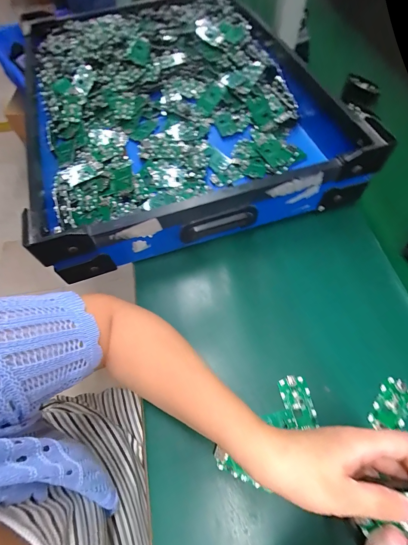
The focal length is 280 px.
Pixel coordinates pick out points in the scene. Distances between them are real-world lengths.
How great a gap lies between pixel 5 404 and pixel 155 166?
1.311 ft

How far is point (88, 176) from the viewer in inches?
18.27

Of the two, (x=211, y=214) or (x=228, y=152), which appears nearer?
(x=211, y=214)

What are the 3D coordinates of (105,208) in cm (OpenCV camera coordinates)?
(-14.1, -9.0, 40.3)

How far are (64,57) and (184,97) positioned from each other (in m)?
0.253

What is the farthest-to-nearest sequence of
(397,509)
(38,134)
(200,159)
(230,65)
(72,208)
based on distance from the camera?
(230,65) > (38,134) > (200,159) > (72,208) > (397,509)

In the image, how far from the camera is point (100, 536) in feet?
0.722

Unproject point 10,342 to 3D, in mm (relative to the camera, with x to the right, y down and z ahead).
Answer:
(-128, 46, 179)

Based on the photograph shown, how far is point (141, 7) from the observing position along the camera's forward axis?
67.0 cm

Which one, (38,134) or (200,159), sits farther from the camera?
(38,134)

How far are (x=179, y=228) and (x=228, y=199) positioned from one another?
0.231ft

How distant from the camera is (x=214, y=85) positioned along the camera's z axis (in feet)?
1.816

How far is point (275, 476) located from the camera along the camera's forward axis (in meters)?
0.195

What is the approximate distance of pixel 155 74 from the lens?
58.3 cm

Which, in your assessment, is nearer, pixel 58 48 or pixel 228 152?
pixel 228 152

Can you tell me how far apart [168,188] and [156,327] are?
0.877 feet

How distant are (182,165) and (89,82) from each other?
0.966 feet

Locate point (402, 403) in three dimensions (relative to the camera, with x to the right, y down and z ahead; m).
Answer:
(0.213, 0.142, 0.303)

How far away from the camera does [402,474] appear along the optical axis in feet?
0.692

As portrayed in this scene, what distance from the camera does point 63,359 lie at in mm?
209

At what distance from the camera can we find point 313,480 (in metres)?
0.186

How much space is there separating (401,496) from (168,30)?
81.2 cm

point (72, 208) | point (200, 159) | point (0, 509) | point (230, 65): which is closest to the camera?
point (0, 509)
